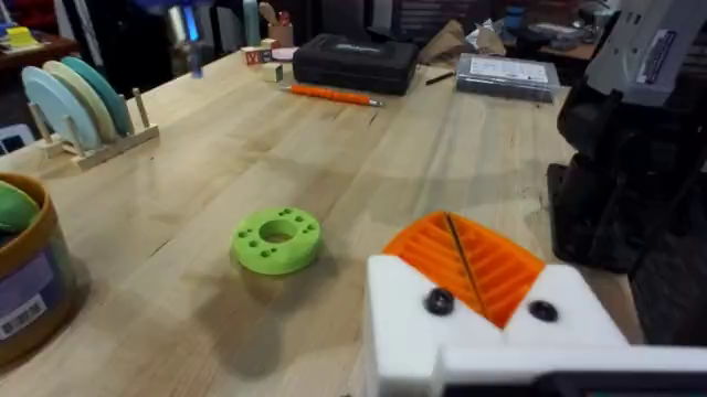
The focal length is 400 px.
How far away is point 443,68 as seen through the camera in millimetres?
933

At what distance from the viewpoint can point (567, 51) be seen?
4.053 ft

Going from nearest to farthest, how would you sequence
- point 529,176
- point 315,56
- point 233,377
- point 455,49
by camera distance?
point 233,377 → point 529,176 → point 315,56 → point 455,49

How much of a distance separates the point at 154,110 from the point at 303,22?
3.474 ft

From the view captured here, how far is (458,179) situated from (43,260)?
1.467 feet

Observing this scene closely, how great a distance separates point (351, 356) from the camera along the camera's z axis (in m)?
0.315

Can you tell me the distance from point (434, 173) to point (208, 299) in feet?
1.082

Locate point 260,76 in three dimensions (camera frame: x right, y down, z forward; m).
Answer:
(-0.188, -0.262, 0.835)

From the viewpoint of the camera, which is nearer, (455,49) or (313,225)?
(313,225)

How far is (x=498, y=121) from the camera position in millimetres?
695

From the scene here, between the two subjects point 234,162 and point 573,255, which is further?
point 234,162

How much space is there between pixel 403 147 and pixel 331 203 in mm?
181

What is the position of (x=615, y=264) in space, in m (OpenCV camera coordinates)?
(0.265, 0.061, 0.402)

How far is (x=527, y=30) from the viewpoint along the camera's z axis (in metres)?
1.293

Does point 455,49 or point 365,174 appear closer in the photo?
point 365,174

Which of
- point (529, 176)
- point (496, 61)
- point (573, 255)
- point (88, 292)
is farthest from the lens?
point (496, 61)

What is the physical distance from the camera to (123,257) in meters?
0.393

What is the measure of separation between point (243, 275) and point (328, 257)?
3.29 inches

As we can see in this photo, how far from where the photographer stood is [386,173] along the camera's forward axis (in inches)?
21.21

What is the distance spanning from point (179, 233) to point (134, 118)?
1.036ft

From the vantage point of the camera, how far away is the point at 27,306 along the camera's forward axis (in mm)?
284

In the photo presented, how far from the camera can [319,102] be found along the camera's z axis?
0.736 m

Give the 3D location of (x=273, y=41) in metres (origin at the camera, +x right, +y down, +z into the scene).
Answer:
(-0.184, -0.385, 0.958)
